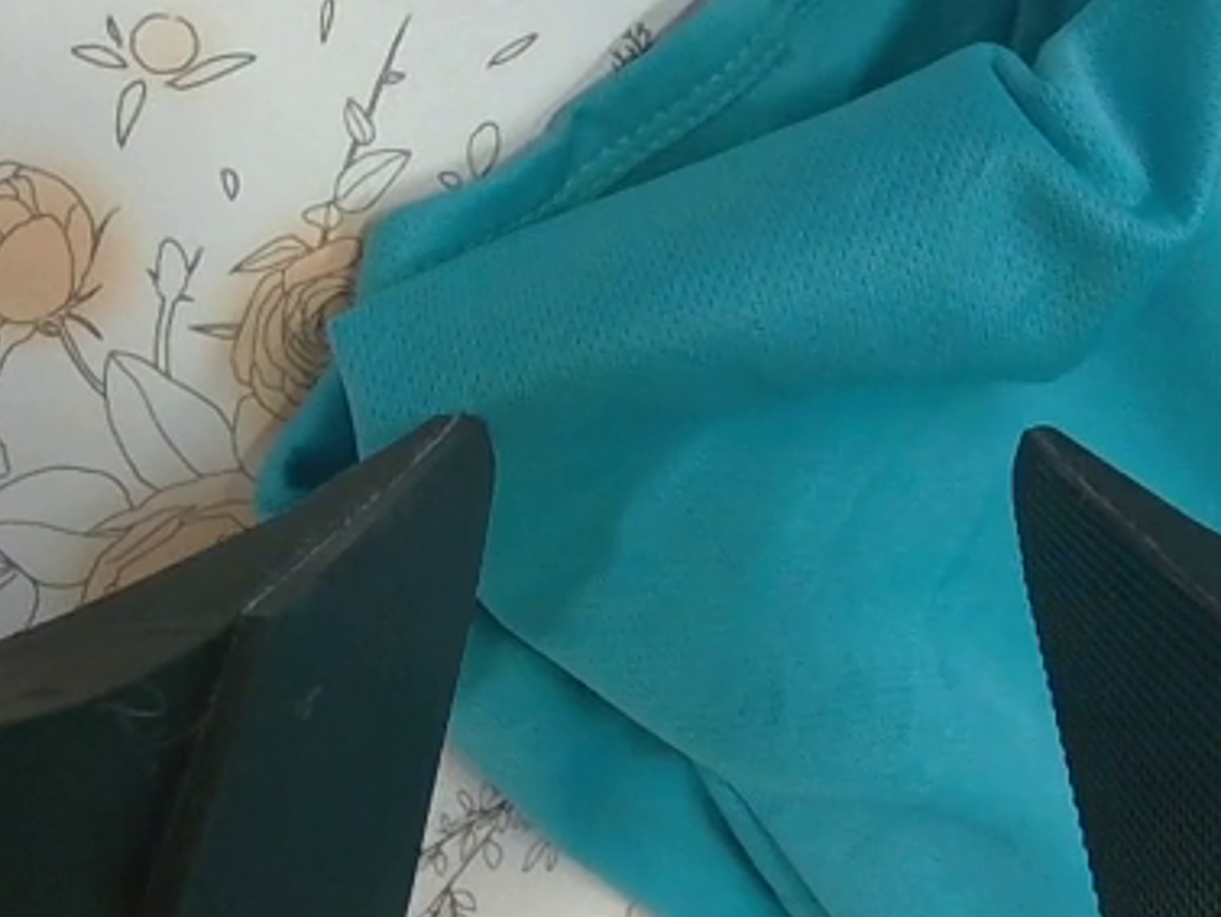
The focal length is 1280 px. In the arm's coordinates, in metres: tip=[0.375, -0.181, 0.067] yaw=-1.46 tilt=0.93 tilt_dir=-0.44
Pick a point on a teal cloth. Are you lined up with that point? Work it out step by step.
Teal cloth: pixel (1083, 124)
Where the gripper would land if it went straight down: (648, 420)
Error right in the image ≈ 0.044 m
Error up in the image ≈ 0.038 m
Image right, in the arm's axes = (cos(yaw), sin(yaw)) = (cos(-1.46), sin(-1.46)) = (0.111, -0.994)
Image up, in the arm's axes = (-sin(yaw), cos(yaw)) = (0.994, 0.111)
Move = error right × image right + error up × image up = 0.044 × (0.111, -0.994) + 0.038 × (0.994, 0.111) = (0.043, -0.040) m
New position = tip + move = (0.375, -0.181) + (0.043, -0.040) = (0.418, -0.221) m
Length of the move = √(0.043² + (-0.040)²) = 0.059 m
Lined up (within 0.02 m)? 0.059 ≥ 0.02, so no
